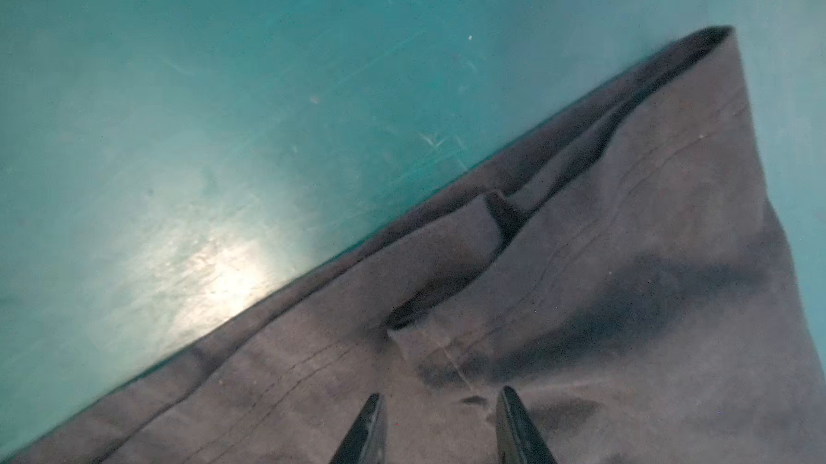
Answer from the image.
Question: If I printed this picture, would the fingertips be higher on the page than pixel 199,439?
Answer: Yes.

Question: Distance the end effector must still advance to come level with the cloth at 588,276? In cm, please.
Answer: It's 3.3 cm.

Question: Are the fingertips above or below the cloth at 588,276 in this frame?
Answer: The fingertips appear below the cloth at 588,276 in the frame.

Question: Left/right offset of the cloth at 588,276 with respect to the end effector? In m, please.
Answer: Roughly 0.059 m to the right.

